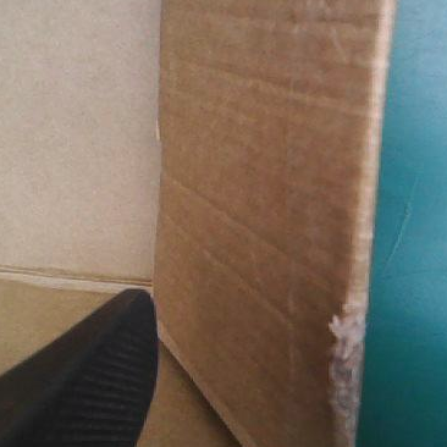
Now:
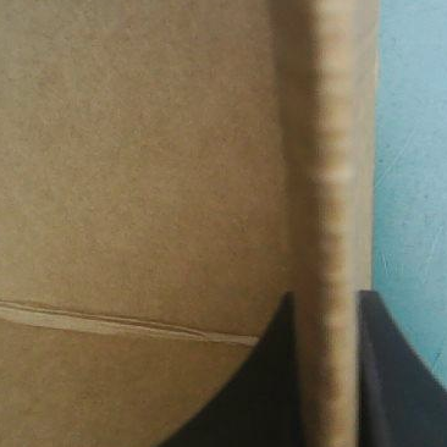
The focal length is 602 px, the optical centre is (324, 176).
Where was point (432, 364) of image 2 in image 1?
[398, 230]
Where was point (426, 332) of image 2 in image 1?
[384, 188]
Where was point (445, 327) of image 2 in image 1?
[410, 177]
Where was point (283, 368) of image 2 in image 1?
on the gripper
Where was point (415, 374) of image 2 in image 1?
on the gripper
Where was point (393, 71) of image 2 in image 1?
out of view
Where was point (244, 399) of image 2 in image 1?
on the gripper
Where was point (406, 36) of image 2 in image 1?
out of view
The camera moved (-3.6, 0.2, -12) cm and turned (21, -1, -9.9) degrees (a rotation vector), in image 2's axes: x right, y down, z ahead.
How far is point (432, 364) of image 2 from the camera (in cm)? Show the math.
In image 1: (398, 230)
Lens distortion: small
With the camera's turn undone = (398, 230) rotated by (-21, 1, 9.9) degrees = (385, 486)
Parallax in y = 486 - 364 = 122 px
Pixels from centre = 486 - 176 = 310 px
Depth = (focal length * move down - pixels from centre * move ahead) / parallax = (602 * 0.2 - 310 * (-12)) / 122 = (120.4 - (-3720)) / 122 = 3840.4 / 122 = 31.5 cm
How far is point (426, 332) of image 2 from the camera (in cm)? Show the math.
In image 1: (384, 188)
Lens distortion: small
With the camera's turn undone = (384, 188) rotated by (-21, 1, 9.9) degrees = (377, 433)
Parallax in y = 433 - 332 = 101 px
Pixels from centre = 433 - 176 = 257 px
Depth = (focal length * move down - pixels from centre * move ahead) / parallax = (602 * 0.2 - 257 * (-12)) / 101 = (120.4 - (-3084)) / 101 = 3204.4 / 101 = 31.7 cm
